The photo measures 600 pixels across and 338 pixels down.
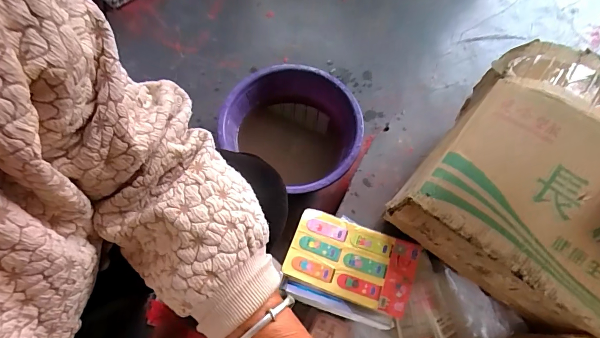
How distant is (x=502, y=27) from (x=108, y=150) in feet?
4.13

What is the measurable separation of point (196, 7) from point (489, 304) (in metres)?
0.99

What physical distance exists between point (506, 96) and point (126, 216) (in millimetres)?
434

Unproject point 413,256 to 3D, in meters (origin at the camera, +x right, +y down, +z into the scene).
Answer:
(0.166, 0.128, 0.520)

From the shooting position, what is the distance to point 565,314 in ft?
1.25

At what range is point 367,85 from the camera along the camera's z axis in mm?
932

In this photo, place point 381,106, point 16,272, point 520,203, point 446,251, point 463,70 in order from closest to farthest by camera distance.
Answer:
point 16,272 < point 520,203 < point 446,251 < point 381,106 < point 463,70

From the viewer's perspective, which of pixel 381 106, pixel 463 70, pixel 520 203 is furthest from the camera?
pixel 463 70

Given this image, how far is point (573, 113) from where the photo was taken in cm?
41.4

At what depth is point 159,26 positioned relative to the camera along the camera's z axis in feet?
3.01

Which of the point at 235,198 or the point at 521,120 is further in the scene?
the point at 521,120

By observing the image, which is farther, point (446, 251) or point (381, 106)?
point (381, 106)

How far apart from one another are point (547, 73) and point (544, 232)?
0.671ft

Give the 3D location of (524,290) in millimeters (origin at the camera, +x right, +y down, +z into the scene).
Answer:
(255, 138, 404)

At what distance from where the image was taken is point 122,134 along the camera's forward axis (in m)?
0.21

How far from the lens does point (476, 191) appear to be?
1.328 ft

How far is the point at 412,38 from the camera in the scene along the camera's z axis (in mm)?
1126

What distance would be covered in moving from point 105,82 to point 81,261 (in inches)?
4.49

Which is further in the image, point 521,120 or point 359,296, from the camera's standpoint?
point 359,296

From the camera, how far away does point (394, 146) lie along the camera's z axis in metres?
0.65

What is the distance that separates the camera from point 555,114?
0.42 m

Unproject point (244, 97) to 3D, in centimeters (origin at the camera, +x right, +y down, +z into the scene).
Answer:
(-12.1, -15.6, 77.2)

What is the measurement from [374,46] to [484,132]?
2.600 feet
